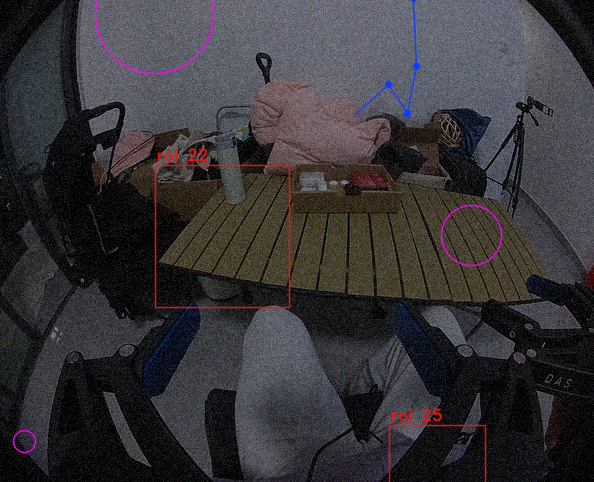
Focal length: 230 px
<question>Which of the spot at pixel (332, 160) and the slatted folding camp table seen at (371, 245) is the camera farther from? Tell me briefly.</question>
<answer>The spot at pixel (332, 160), I'd say.</answer>
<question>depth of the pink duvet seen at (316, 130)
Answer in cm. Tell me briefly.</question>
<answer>Estimated at 74.6 cm.</answer>
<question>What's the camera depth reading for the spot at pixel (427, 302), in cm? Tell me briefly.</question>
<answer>39.5 cm from the camera.</answer>
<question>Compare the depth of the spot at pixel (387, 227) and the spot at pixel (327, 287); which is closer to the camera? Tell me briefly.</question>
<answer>Should be the spot at pixel (327, 287).</answer>
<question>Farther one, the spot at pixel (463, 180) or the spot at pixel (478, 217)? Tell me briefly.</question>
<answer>The spot at pixel (463, 180) is further away.</answer>
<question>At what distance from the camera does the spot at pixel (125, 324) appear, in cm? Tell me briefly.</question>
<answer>Around 85.9 cm.</answer>
